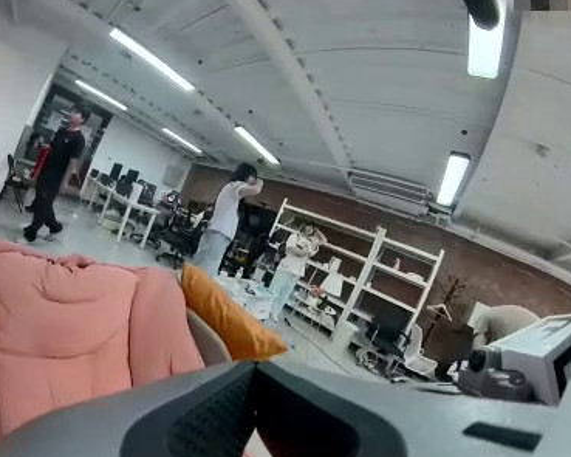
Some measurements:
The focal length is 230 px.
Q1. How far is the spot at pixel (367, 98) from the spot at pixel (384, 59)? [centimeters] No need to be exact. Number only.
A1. 61

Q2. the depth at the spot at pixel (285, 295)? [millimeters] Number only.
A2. 3198

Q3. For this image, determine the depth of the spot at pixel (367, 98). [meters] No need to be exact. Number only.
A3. 2.42

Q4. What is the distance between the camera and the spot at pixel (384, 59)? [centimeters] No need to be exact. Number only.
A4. 182

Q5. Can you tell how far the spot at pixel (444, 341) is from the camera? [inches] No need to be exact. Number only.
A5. 123

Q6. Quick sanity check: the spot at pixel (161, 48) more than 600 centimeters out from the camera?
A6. Nope

